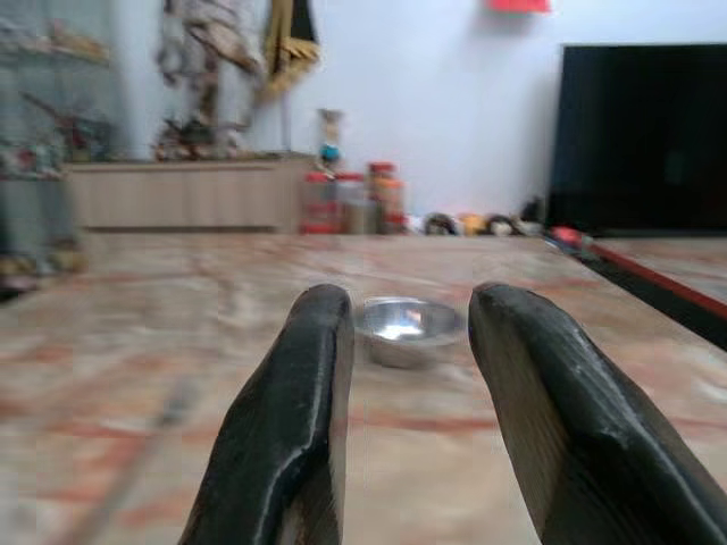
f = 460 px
The spot at [325, 343] lies at roughly 7.2 centimeters from the camera.
Seen from the camera, the spot at [395, 263] lies at a depth of 83.4 centimeters.
In terms of distance to the camera, between the spot at [316, 403] and the spot at [85, 432] the larger belongs to the spot at [85, 432].
The nearer to the camera, of the spot at [659, 321] and the spot at [111, 432], is the spot at [111, 432].
By my estimate, the spot at [449, 444] is 33.2 centimeters from the camera.
